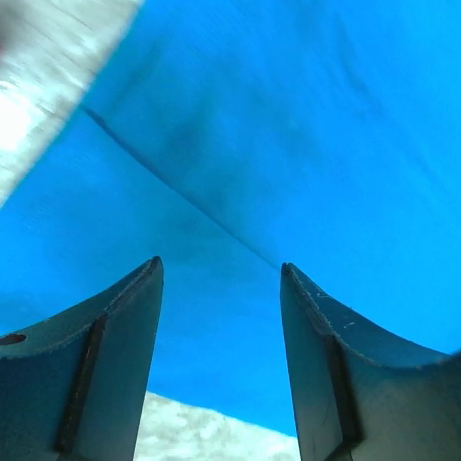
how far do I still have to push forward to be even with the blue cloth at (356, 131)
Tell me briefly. Around 9.9 cm forward.
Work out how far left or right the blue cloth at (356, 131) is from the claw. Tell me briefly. 7.2 cm right, roughly.
